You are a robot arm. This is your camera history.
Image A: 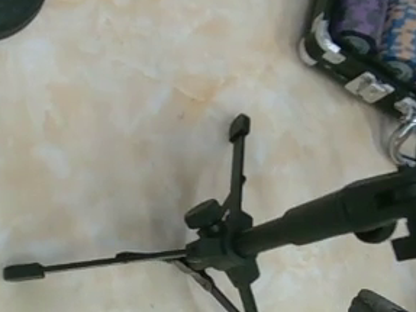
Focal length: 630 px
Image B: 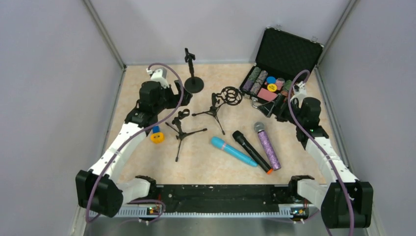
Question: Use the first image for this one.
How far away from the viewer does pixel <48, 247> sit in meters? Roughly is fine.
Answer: 0.36m

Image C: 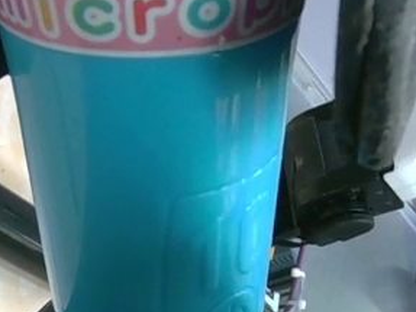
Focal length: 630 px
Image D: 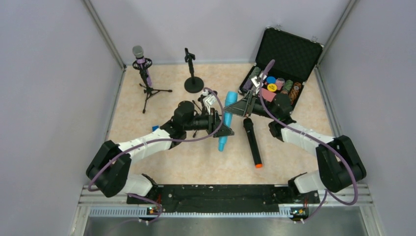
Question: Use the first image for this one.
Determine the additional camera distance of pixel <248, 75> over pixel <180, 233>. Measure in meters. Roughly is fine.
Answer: 0.07m

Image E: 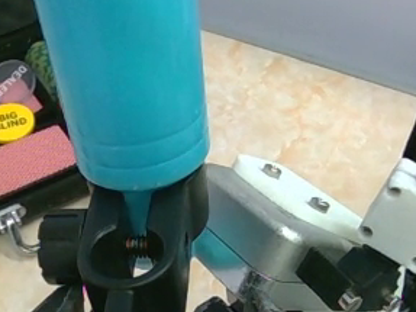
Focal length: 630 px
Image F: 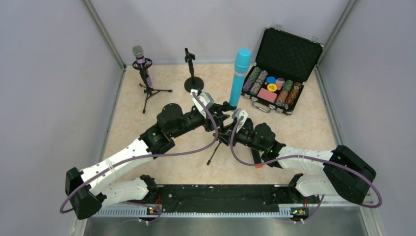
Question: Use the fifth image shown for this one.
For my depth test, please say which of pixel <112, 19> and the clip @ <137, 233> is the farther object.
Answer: the clip @ <137, 233>

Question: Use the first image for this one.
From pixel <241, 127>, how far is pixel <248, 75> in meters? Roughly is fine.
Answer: 0.06m

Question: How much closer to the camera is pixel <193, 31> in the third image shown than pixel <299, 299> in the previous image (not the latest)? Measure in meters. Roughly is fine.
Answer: 0.11m

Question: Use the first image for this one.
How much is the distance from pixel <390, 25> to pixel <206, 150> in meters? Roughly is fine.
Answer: 0.19m

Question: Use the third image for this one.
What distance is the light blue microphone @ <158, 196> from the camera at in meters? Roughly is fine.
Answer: 0.07m

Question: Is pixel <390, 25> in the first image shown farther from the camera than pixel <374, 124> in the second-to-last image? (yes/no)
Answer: no

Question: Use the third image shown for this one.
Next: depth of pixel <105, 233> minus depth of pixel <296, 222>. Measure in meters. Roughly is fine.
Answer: -0.38m

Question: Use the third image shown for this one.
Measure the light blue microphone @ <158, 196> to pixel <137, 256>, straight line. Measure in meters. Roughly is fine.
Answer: 0.01m

